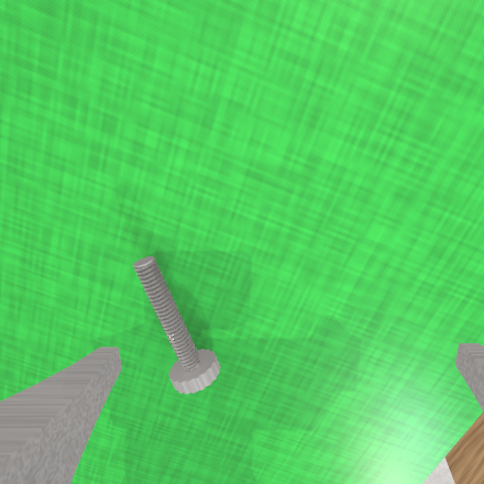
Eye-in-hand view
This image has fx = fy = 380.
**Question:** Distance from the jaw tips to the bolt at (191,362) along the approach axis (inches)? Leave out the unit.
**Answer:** 3.7

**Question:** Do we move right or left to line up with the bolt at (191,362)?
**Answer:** left

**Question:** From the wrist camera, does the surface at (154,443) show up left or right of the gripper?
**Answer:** left

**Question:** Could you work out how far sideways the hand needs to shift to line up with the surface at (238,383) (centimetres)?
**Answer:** left 2.7

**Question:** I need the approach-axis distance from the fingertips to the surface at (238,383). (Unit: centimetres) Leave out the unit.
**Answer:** 11.4

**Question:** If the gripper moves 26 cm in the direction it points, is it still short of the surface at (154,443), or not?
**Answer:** nope

